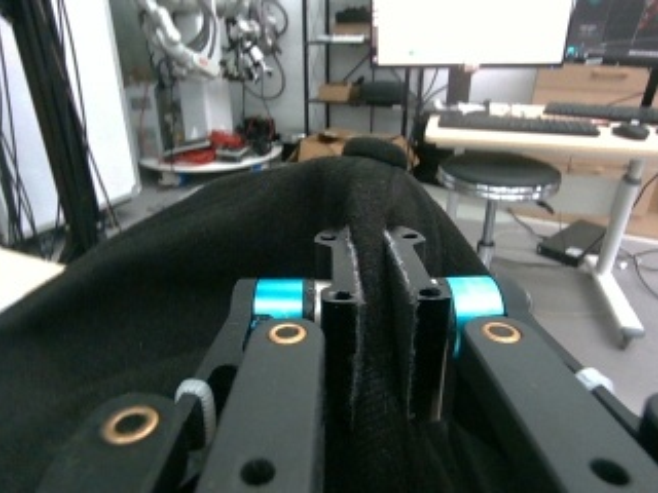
[request] How far back from the lens is the surface at (198, 105)? In metres, please. Leave out the unit.
[reply] 2.96
[request] Out of the surface at (64, 204) and the surface at (652, 235), which is closer in?
[reply] surface at (64, 204)
[request] What distance separates the surface at (488, 62) from the camera? In metres, please. Leave out the unit.
[reply] 1.45
